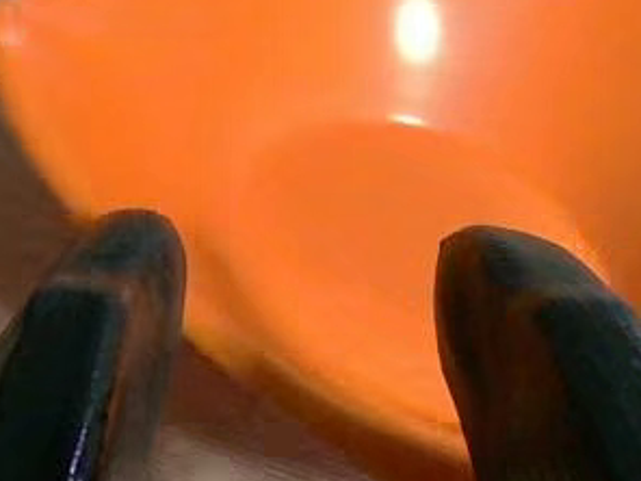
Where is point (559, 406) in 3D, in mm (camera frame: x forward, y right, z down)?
(72, 19, 13)

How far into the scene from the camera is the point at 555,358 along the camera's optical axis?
0.243ft

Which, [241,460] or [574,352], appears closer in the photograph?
[574,352]

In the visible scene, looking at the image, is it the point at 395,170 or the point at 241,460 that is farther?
the point at 395,170

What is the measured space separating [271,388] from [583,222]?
14.6 cm

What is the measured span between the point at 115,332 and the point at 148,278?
0.52 inches

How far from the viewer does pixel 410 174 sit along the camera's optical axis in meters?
0.220

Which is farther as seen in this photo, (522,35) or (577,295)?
(522,35)

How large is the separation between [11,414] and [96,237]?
0.032 m

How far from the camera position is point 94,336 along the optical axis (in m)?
0.070

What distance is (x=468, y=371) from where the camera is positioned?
95mm

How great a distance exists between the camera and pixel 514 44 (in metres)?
0.234

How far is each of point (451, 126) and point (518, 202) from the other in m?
0.027

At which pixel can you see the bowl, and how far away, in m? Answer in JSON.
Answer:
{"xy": [447, 115], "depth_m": 0.236}

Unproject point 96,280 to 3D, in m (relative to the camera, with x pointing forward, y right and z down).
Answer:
(0.077, -0.020, 0.004)

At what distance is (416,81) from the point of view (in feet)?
0.766

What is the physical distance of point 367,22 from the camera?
8.81 inches

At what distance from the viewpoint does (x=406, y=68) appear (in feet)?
0.761
